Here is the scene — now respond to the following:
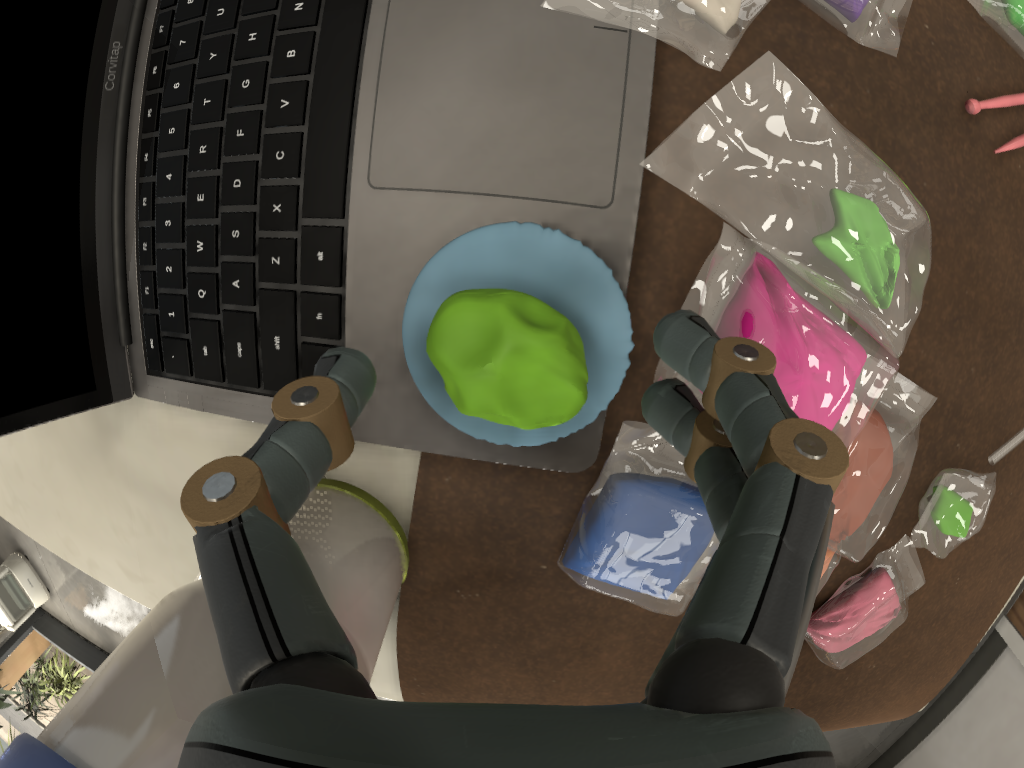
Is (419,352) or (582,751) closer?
(582,751)

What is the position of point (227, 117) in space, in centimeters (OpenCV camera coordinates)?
(-10.5, -9.8, 14.3)

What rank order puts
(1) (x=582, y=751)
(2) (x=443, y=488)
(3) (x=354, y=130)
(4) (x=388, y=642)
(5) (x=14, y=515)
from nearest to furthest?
(1) (x=582, y=751) < (3) (x=354, y=130) < (2) (x=443, y=488) < (4) (x=388, y=642) < (5) (x=14, y=515)

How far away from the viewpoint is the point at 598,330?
0.493 ft

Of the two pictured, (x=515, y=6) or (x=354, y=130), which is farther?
(x=354, y=130)

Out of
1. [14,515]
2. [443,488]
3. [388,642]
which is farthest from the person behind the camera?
[14,515]

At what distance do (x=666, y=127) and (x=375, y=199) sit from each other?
9.9 cm

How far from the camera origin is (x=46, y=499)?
0.242 metres

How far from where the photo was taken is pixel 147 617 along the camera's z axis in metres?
0.109

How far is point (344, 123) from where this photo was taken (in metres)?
0.142

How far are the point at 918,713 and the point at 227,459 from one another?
2722 mm

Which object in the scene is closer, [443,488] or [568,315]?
[568,315]

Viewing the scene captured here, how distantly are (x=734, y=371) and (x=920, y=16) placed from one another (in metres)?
0.190

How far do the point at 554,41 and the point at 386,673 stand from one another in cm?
31.0

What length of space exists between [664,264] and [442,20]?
0.110m

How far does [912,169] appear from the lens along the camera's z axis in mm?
133

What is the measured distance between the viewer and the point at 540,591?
0.209 metres

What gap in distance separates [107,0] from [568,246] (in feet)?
0.730

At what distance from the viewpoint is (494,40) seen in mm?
129

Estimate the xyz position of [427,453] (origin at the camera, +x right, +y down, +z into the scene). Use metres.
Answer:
(-0.033, 0.027, 0.190)

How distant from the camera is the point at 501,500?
0.195m

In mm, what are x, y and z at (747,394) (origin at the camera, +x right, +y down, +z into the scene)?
(43, 2, 83)

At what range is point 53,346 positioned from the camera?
146 mm
